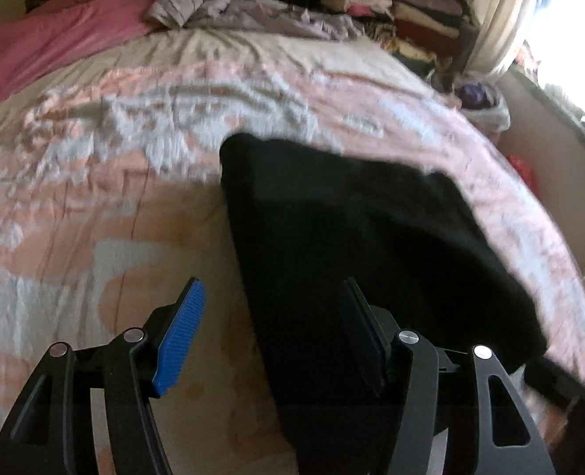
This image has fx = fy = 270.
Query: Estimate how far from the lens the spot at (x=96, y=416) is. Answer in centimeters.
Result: Approximately 10.8 centimeters.
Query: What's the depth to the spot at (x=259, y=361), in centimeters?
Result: Approximately 15.9 centimeters.
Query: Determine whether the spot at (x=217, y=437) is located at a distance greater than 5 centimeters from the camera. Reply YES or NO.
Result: YES.
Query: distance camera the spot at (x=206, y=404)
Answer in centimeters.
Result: Approximately 13.5 centimeters.
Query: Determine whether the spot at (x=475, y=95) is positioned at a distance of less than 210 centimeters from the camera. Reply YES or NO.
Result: YES.
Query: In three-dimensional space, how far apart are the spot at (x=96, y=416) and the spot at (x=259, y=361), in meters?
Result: Approximately 0.115 meters.
